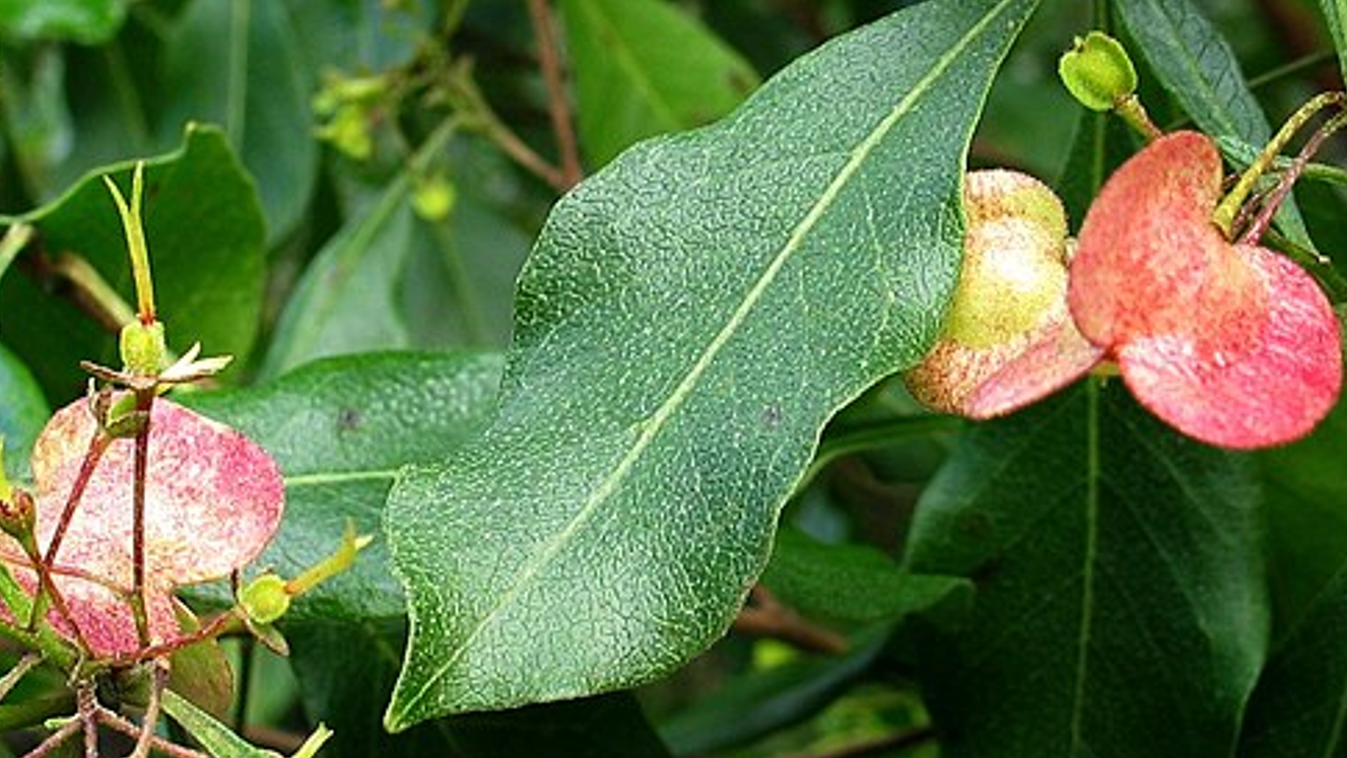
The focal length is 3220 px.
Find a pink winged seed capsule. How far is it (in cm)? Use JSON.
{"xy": [1184, 312], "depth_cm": 21.6}
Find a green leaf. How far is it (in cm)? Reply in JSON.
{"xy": [698, 362], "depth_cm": 23.9}
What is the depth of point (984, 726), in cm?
30.4
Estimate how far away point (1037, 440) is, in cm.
30.1
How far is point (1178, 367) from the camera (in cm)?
21.5
